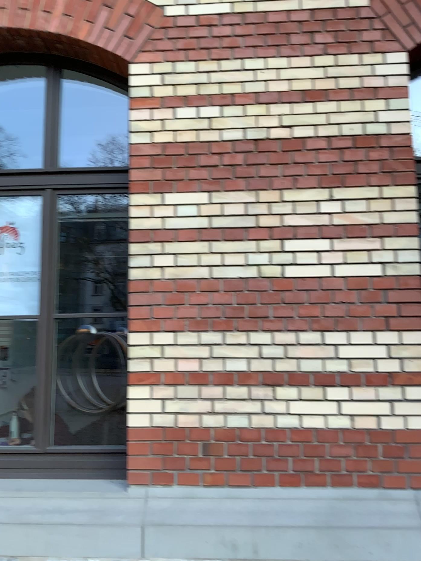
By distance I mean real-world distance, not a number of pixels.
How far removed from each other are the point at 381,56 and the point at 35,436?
2.94 m

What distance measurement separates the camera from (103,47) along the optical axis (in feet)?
9.22

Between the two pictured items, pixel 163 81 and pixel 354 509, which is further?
pixel 163 81

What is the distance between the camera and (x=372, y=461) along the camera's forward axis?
8.11ft

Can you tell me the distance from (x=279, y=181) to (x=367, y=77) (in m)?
0.78

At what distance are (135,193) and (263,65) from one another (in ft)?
3.38

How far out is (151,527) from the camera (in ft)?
7.89

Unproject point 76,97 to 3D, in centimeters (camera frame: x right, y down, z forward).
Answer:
(-114, -156, 409)

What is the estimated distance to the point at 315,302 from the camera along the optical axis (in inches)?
102

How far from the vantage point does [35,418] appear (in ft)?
9.28

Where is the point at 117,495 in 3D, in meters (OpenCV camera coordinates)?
(-0.48, 1.10, 2.49)

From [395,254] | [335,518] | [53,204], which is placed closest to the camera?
[335,518]

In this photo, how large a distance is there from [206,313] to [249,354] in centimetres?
32

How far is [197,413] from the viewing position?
8.34 feet

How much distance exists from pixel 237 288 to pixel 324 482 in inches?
42.7

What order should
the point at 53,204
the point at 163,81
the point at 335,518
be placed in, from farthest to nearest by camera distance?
the point at 53,204 → the point at 163,81 → the point at 335,518

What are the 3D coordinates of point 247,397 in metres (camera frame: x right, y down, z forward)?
(0.19, 0.62, 2.54)

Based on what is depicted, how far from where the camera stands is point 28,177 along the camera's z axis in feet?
9.83

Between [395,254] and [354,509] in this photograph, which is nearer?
[354,509]

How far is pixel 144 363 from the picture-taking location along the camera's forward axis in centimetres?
258

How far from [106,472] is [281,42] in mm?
2629

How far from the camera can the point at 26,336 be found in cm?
290

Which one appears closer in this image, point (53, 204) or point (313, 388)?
point (313, 388)
